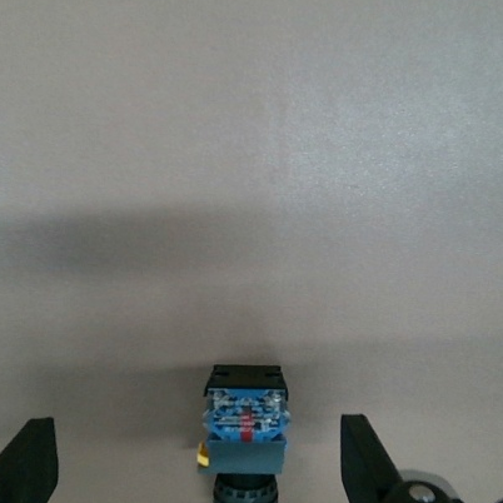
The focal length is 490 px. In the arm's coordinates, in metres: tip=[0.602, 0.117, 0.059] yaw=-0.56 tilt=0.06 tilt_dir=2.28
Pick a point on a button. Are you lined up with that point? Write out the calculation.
Button: pixel (248, 447)
Where the gripper would land: (209, 382)
Offset right in the picture ≈ 0.016 m
Offset up in the picture ≈ -0.024 m
Picture right, in the arm's axes = (cos(yaw), sin(yaw)) = (cos(-0.56), sin(-0.56)) = (0.847, -0.531)
Picture up, in the arm's axes = (-sin(yaw), cos(yaw)) = (0.531, 0.847)
Move = offset right × picture right + offset up × picture up = 0.016 × (0.847, -0.531) + (-0.024) × (0.531, 0.847) = (0.001, -0.029) m
New position = tip + move = (0.602, 0.117) + (0.001, -0.029) = (0.603, 0.088) m
Length of the move = √(0.001² + (-0.029)²) = 0.029 m
Lined up (within 0.02 m)? 0.029 ≥ 0.02, so no
